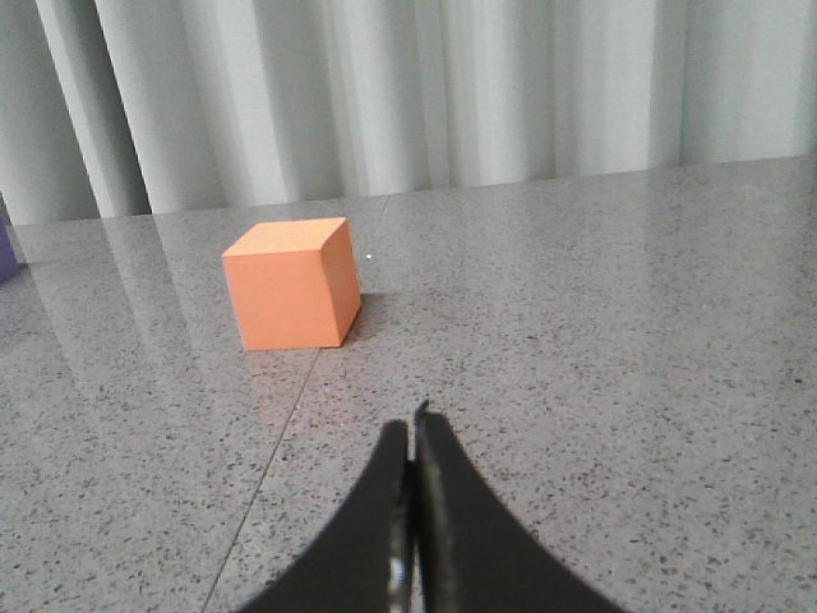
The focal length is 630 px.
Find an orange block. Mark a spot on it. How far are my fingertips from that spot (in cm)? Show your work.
Where the fingertips would meet: at (420, 464), depth: about 11.7 cm
Orange block: at (291, 282), depth: about 36.0 cm
Ahead = object depth - fingertip depth = 36.0 - 11.7 = 24.3 cm
Right of the fingertips: about -6.8 cm
Down from the fingertips: about -3.7 cm
Total distance = sqrt(ahead^2 + right^2 + down^2) = sqrt(24.3^2 + (-6.8)^2 + (-3.7)^2) = 25.5 cm
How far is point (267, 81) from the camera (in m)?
0.654
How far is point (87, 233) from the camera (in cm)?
68.5
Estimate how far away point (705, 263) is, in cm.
42.4
